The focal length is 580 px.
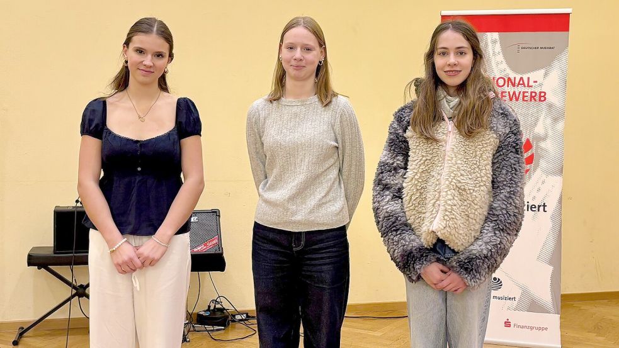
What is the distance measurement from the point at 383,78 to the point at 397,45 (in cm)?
27

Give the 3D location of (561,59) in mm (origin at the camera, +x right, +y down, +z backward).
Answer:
(1476, -672, -3404)

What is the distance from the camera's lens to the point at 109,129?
1.89m

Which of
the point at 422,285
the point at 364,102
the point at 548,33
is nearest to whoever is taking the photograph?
the point at 422,285

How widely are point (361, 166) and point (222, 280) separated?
95.9 inches

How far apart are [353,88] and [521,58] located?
4.29ft

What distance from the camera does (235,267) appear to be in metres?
4.22

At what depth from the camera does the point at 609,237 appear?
470cm

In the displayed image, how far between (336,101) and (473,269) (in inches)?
28.9

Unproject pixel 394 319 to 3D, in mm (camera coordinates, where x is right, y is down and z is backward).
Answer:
(613, 1053, -4188)

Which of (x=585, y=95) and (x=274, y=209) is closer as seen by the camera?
(x=274, y=209)

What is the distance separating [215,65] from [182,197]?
2.39m

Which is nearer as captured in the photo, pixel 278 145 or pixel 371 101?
pixel 278 145

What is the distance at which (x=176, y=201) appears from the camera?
6.24 ft

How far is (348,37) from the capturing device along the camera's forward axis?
431 cm

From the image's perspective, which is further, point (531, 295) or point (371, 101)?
point (371, 101)

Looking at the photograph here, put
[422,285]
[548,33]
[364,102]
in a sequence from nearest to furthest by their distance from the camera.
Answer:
[422,285]
[548,33]
[364,102]

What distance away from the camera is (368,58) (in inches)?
171

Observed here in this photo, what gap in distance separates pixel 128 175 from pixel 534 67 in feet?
8.32

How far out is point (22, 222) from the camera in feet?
12.7

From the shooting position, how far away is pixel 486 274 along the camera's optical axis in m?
1.79

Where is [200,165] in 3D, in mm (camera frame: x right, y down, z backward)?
(-374, -28, -1993)

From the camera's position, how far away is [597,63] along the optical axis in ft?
15.2
